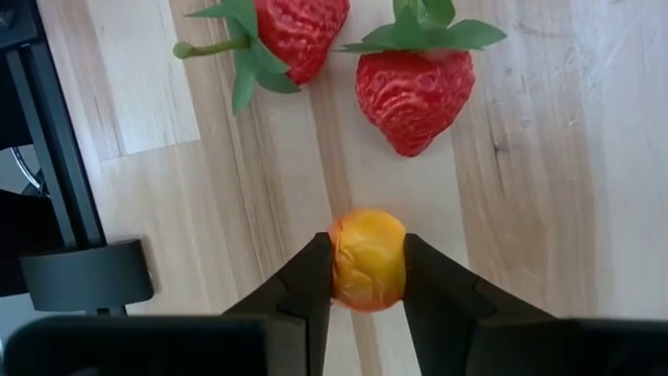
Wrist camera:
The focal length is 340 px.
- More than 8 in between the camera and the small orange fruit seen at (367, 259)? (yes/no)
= No
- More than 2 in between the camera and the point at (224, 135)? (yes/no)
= Yes
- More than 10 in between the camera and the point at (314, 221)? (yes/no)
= No
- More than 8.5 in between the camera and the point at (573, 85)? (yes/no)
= No
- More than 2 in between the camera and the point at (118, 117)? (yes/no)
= Yes
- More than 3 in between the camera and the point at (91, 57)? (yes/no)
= Yes
